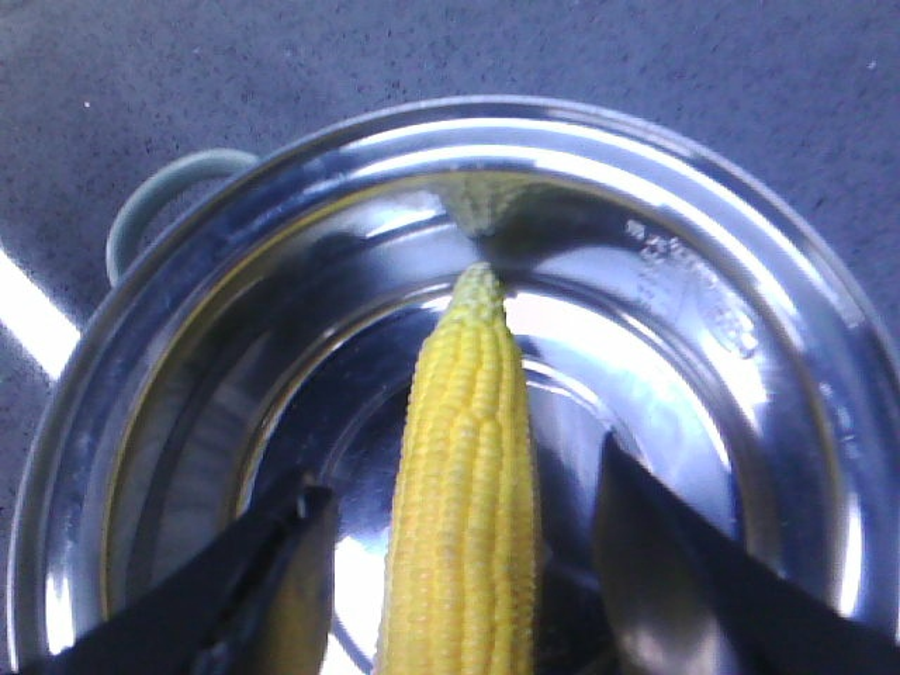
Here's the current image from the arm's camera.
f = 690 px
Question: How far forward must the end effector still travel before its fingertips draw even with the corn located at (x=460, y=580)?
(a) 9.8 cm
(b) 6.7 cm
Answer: (b)

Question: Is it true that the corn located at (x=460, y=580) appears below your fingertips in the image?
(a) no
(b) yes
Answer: (b)

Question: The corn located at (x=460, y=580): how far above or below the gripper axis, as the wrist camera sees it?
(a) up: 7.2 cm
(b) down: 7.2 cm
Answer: (b)

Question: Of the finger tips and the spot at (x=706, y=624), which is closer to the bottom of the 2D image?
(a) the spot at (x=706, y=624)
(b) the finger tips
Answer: (a)

